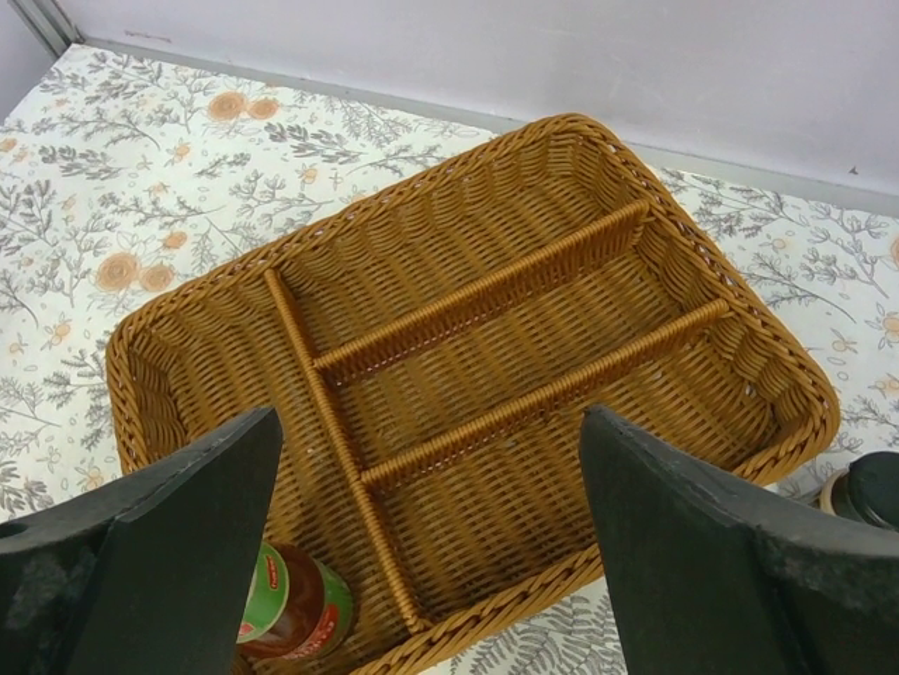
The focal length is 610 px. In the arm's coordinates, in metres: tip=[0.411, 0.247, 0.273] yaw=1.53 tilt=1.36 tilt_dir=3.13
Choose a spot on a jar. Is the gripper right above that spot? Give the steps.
Jar: pixel (885, 492)
Spot straight below the gripper: (485, 565)
Offset right in the image ≈ 0.192 m
Offset up in the image ≈ 0.015 m
Image right, in the arm's axes = (cos(yaw), sin(yaw)) = (cos(1.53), sin(1.53)) = (0.041, 0.999)
Image up, in the arm's axes = (-sin(yaw), cos(yaw)) = (-0.999, 0.041)
Move = offset right × image right + offset up × image up = 0.192 × (0.041, 0.999) + 0.015 × (-0.999, 0.041) = (-0.007, 0.192) m
New position = tip + move = (0.411, 0.247) + (-0.007, 0.192) = (0.404, 0.439) m
Length of the move = √((-0.007)² + 0.192²) = 0.192 m
Lined up (within 0.02 m)? 0.192 ≥ 0.02, so no
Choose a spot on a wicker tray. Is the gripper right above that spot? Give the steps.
Wicker tray: pixel (513, 294)
Spot straight below the gripper: (485, 565)
Offset right in the image ≈ 0.029 m
Offset up in the image ≈ 0.180 m
Image right, in the arm's axes = (cos(yaw), sin(yaw)) = (cos(1.53), sin(1.53)) = (0.041, 0.999)
Image up, in the arm's axes = (-sin(yaw), cos(yaw)) = (-0.999, 0.041)
Move = offset right × image right + offset up × image up = 0.029 × (0.041, 0.999) + 0.180 × (-0.999, 0.041) = (-0.179, 0.036) m
New position = tip + move = (0.411, 0.247) + (-0.179, 0.036) = (0.232, 0.283) m
Length of the move = √((-0.179)² + 0.036²) = 0.183 m
Lined up (within 0.02 m)? 0.183 ≥ 0.02, so no
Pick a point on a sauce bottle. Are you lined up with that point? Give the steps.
Sauce bottle: pixel (298, 615)
Spot straight below the gripper: (485, 565)
Offset right in the image ≈ -0.080 m
Offset up in the image ≈ -0.035 m
Image right, in the arm's axes = (cos(yaw), sin(yaw)) = (cos(1.53), sin(1.53)) = (0.041, 0.999)
Image up, in the arm's axes = (-sin(yaw), cos(yaw)) = (-0.999, 0.041)
Move = offset right × image right + offset up × image up = -0.080 × (0.041, 0.999) + (-0.035) × (-0.999, 0.041) = (0.032, -0.081) m
New position = tip + move = (0.411, 0.247) + (0.032, -0.081) = (0.443, 0.166) m
Length of the move = √(0.032² + (-0.081)²) = 0.087 m
Lined up (within 0.02 m)? 0.087 ≥ 0.02, so no
